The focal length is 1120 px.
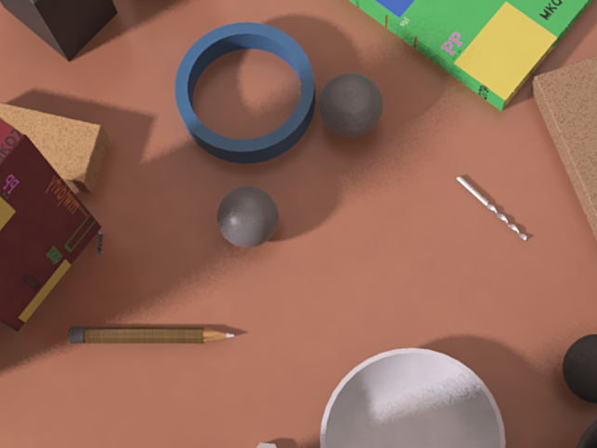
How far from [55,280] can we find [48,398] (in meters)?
0.076

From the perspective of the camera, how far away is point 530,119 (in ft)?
2.483

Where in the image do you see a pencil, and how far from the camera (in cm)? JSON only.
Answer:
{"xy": [144, 335], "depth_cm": 72.0}

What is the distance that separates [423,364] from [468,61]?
208mm

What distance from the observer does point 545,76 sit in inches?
29.18

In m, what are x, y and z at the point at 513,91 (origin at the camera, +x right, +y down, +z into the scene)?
(0.146, -0.090, 0.760)

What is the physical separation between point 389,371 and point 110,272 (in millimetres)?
195

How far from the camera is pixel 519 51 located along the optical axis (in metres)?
0.752

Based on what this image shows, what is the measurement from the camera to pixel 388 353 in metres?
0.694

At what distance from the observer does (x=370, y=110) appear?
28.62 inches

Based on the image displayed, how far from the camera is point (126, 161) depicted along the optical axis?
0.764 meters

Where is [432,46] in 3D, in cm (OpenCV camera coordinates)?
(9.0, -12.0, 75.7)

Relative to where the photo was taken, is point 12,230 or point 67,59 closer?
point 12,230

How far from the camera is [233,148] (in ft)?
2.418

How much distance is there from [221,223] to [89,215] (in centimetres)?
8.5

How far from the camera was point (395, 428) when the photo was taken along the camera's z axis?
70.1 cm

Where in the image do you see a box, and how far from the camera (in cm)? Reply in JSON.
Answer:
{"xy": [4, 218], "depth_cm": 62.1}
